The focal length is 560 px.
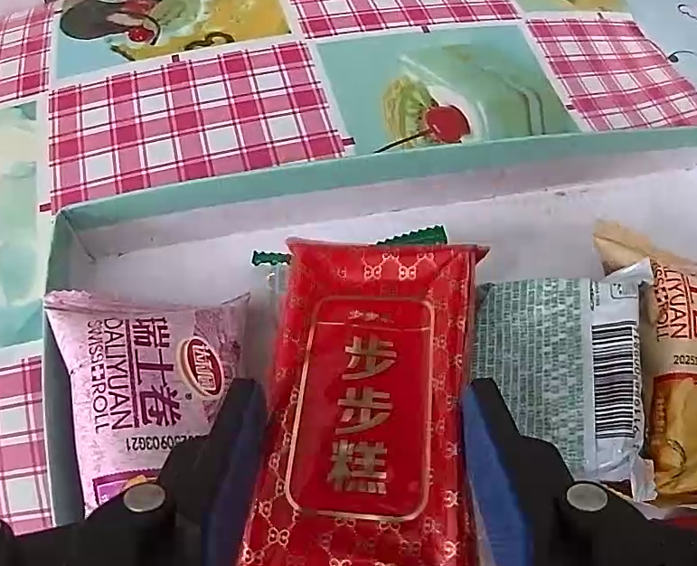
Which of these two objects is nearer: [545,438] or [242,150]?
[545,438]

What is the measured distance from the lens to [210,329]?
156 millimetres

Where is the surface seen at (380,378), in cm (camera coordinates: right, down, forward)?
(0.8, 2.4, 13.8)

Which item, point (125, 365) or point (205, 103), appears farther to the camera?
point (205, 103)

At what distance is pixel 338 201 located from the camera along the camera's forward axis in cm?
20.2

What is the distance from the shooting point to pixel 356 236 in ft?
0.675

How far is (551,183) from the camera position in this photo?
222mm

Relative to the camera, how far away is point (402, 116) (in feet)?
0.791

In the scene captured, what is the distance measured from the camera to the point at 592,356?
144 millimetres

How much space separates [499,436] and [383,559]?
0.038 m

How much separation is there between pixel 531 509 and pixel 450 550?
3.9 cm

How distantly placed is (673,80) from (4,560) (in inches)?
14.24

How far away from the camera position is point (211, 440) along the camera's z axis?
0.318 ft

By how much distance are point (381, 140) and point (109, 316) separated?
13.9 centimetres

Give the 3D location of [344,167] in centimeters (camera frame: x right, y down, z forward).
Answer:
(-0.1, -4.0, 19.0)

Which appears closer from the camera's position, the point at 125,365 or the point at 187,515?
the point at 187,515

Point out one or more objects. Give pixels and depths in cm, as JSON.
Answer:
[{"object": "pink checked tablecloth", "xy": [199, 118], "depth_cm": 22.5}, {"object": "pink Swiss roll packet", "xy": [145, 381], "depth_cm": 13.7}, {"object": "barcode", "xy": [617, 381], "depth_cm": 13.8}, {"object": "red snack packet", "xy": [361, 444], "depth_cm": 12.5}, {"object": "shallow tray", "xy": [387, 165], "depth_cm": 19.4}, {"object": "orange Swiss roll packet", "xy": [691, 381], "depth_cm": 14.3}]

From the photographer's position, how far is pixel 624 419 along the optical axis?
0.133m
